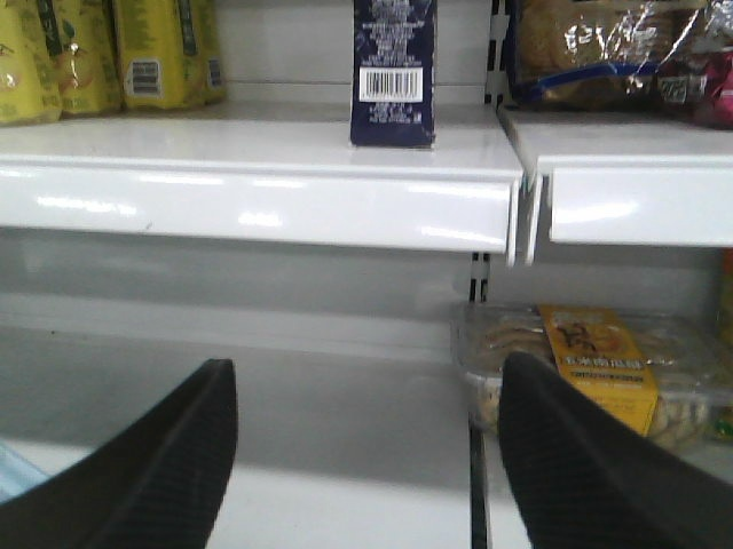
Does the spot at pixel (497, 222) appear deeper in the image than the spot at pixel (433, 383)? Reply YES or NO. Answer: NO
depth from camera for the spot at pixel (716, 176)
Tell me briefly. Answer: Roughly 20.2 cm.
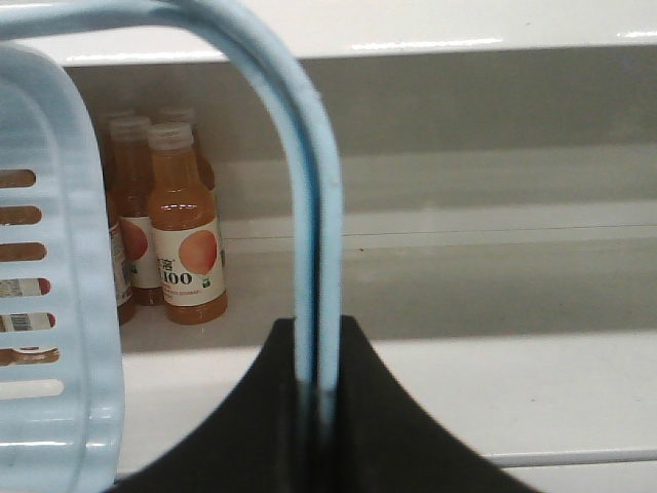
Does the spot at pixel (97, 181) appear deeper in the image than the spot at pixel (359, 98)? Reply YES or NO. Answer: NO
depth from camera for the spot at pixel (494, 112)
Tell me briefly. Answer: Roughly 60.3 cm.
